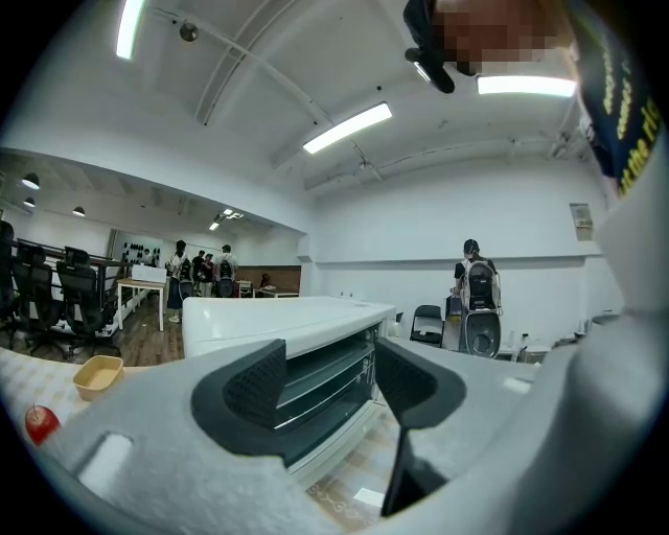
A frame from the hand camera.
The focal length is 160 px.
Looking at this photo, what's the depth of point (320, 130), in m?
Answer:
Around 2.07 meters
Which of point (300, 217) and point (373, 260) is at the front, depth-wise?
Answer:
Point (373, 260)
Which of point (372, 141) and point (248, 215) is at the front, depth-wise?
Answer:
Point (372, 141)
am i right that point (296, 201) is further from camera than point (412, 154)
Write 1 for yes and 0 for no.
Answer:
1
